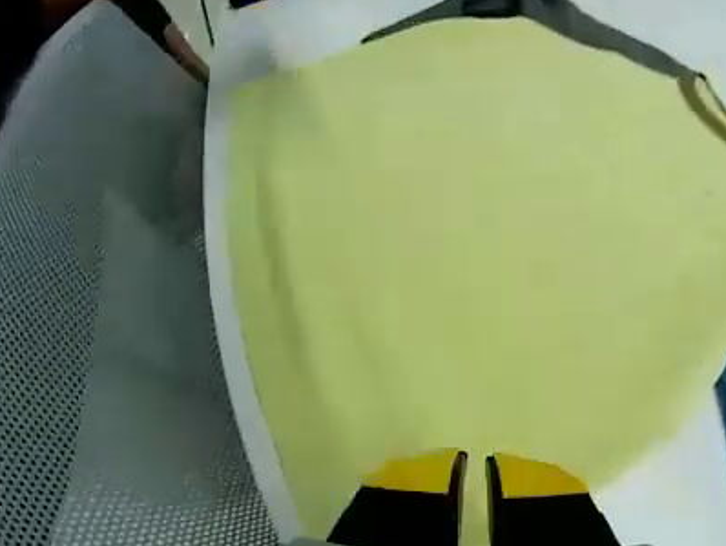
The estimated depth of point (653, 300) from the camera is 161 millimetres.
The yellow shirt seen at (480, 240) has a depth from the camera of 197 millimetres.
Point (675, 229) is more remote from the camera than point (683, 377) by 34 millimetres.
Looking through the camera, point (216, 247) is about 235 millimetres away.
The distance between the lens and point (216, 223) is 244 millimetres.
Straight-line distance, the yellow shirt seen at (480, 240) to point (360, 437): 118 millimetres.
